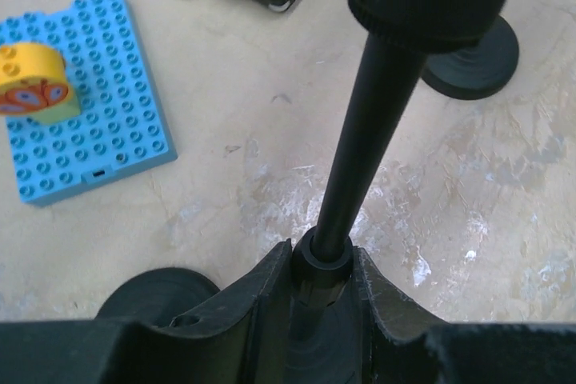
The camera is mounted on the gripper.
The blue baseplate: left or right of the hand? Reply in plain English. To line up with the blue baseplate, the gripper must shift left.
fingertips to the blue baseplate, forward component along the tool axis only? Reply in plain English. Counting only the direction the gripper points, the blue baseplate is ahead of the jaw tips by 5.7 inches.
